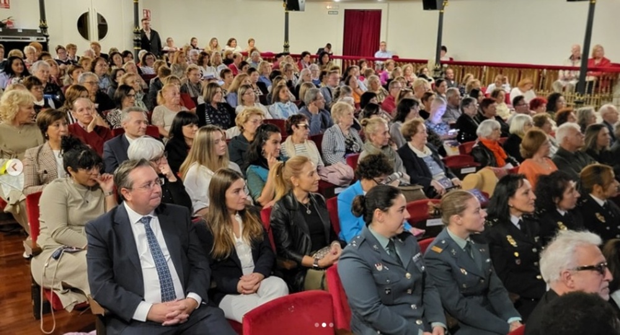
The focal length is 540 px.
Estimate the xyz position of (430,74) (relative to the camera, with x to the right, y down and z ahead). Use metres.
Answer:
(2.66, -2.05, 11.96)

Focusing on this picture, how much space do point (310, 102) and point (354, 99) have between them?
2.21 meters

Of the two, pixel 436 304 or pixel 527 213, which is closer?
pixel 436 304

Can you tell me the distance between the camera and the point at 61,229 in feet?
9.56

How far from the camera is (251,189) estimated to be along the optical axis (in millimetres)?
4117

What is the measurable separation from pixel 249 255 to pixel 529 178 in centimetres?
264

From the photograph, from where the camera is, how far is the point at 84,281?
282cm

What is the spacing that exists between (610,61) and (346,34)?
26.8ft

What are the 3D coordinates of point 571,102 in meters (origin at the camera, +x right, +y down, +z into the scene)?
(5.07, -1.25, 10.49)

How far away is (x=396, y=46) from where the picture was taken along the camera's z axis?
17.0 metres

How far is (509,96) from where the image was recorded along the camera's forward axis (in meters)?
9.59

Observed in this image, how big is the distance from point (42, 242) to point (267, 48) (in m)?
15.2

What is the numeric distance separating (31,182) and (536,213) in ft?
10.9

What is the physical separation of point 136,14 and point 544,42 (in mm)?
9907

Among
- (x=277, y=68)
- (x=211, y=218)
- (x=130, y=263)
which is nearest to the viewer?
(x=130, y=263)

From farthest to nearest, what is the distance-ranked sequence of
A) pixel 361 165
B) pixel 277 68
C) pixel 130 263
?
pixel 277 68 > pixel 361 165 > pixel 130 263

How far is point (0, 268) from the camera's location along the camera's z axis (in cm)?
390

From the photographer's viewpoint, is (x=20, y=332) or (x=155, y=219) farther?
(x=20, y=332)

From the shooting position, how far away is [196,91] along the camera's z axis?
783 centimetres

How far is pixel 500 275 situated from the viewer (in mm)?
3033

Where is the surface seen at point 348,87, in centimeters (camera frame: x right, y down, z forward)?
(53, -109, 734)

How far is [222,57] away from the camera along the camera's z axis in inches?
515
